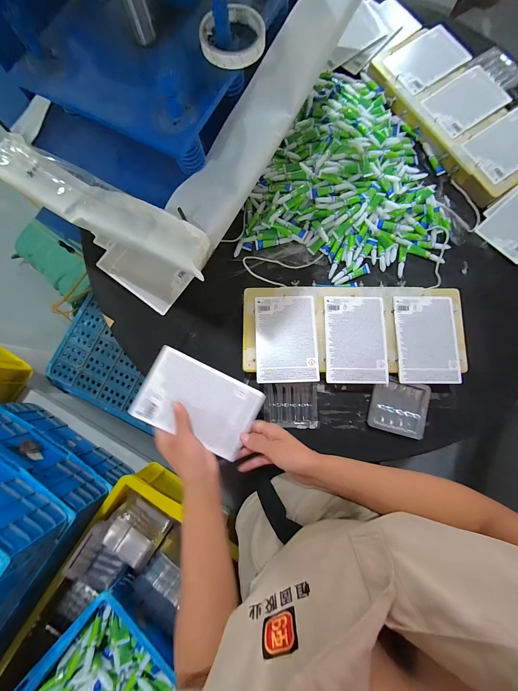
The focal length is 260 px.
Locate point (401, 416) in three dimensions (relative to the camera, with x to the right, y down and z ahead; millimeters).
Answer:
(274, 138, 505)

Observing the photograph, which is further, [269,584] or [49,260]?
[49,260]

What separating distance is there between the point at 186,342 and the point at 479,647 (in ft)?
1.70

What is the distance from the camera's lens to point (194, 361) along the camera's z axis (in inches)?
16.21

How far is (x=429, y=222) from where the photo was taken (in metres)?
0.56

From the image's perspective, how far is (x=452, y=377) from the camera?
1.605ft

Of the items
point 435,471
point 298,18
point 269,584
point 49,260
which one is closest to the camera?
point 269,584

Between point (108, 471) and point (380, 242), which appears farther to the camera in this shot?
point (108, 471)

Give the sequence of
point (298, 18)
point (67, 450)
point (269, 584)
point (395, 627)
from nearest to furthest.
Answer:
point (395, 627), point (269, 584), point (298, 18), point (67, 450)

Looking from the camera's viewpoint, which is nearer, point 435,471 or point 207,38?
point 207,38

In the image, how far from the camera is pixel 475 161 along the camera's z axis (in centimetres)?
55.9

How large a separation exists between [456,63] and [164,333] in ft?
2.91

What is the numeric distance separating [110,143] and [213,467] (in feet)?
1.79

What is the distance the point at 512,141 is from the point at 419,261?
1.026ft

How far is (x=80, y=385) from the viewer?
0.87 meters

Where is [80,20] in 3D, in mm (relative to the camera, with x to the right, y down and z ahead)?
(-267, -486, 392)

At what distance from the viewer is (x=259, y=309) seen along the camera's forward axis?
516 mm

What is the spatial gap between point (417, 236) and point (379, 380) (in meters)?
0.33

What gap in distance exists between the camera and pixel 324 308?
0.51 m

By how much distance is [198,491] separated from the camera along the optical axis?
0.34m

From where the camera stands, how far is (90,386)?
2.842ft

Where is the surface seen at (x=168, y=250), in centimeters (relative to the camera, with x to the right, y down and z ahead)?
(-14.2, -14.8, 41.0)

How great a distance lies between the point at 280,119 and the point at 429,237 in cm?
38.6
